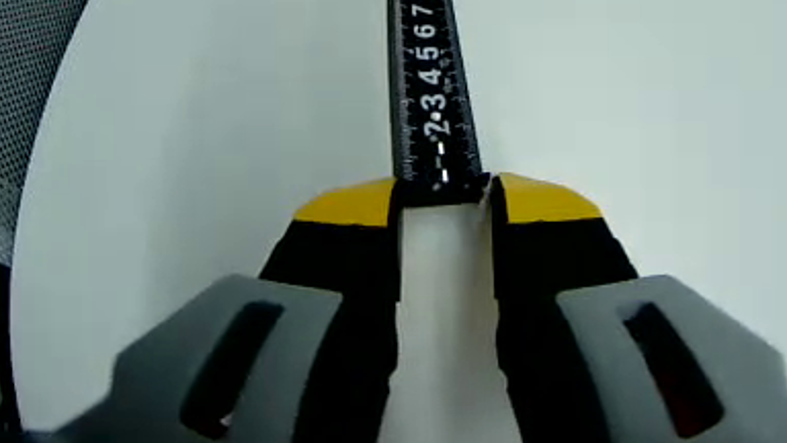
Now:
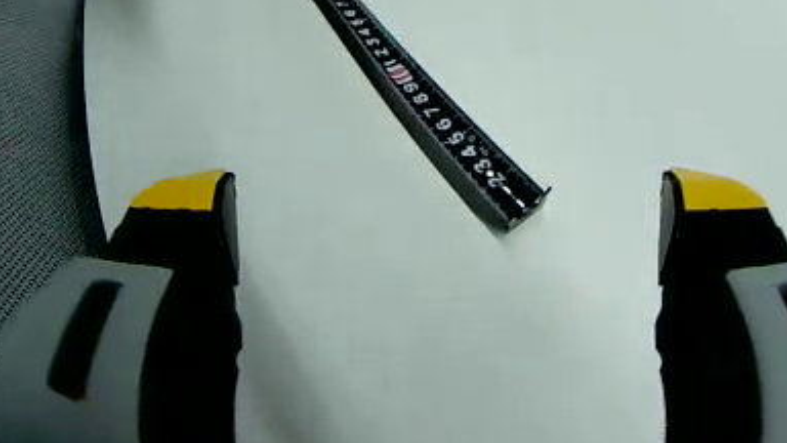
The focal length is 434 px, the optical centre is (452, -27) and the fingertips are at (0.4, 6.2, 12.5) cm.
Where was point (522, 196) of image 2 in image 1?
[453, 168]
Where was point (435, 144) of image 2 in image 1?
[396, 47]
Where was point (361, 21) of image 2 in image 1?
out of view
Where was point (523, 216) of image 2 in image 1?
[435, 198]
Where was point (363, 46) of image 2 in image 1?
out of view
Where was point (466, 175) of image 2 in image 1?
[402, 101]
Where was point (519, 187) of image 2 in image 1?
[457, 154]
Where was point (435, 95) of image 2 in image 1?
out of view
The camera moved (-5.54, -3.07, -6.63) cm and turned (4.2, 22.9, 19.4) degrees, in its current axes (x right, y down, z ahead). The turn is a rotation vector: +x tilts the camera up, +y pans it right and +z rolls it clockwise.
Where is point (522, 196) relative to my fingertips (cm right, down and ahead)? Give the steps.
Same point in image 1: (453, 168)
Lens distortion: noticeable, but triangulation still works here
With the camera's turn undone = (453, 168) rotated by (-4.2, -22.9, -19.4) degrees = (350, 237)
Parallax in x = 350 - 522 = -172 px
Pixels from centre = 350 - 452 = -102 px
Depth = (focal length * move right - pixels from centre * move ahead) / parallax = (434 * (-5.54) - (-102) * (-6.63)) / (-172) = (-2404.36 - 676.26) / (-172) = -3080.62 / (-172) = 17.9 cm
Right of the camera ~ 3.2 cm
Down from the camera ~ 10.2 cm
Offset = (right, down, depth) - fingertips = (3.2, 10.2, 17.9) - (0.4, 6.2, 12.5) = (2.8, 4.0, 5.4) cm
If I closed now, would that point be between the fingertips? no
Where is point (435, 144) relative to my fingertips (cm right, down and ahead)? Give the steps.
Same point in image 1: (396, 47)
Lens distortion: small
With the camera's turn undone = (396, 47) rotated by (-4.2, -22.9, -19.4) degrees = (240, 141)
Parallax in x = 240 - 435 = -195 px
Pixels from centre = 240 - 452 = -212 px
Depth = (focal length * move right - pixels from centre * move ahead) / parallax = (434 * (-5.54) - (-212) * (-6.63)) / (-195) = (-2404.36 - 1405.56) / (-195) = -3809.92 / (-195) = 19.5 cm
Right of the camera ~ -0.8 cm
Down from the camera ~ 8.1 cm
Offset = (right, down, depth) - fingertips = (-0.8, 8.1, 19.5) - (0.4, 6.2, 12.5) = (-1.2, 1.9, 7.0) cm
If I closed now, would that point be between the fingertips? no
